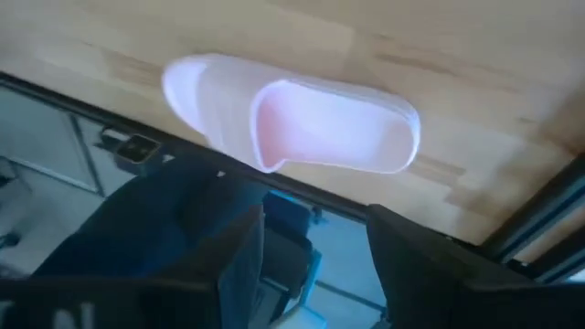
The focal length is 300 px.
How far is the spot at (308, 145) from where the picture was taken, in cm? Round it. 28
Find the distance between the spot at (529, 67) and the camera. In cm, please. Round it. 20
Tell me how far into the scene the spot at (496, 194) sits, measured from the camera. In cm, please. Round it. 27
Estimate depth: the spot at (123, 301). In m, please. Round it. 0.03
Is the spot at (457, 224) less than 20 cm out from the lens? No
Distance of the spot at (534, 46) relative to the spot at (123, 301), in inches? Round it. 10
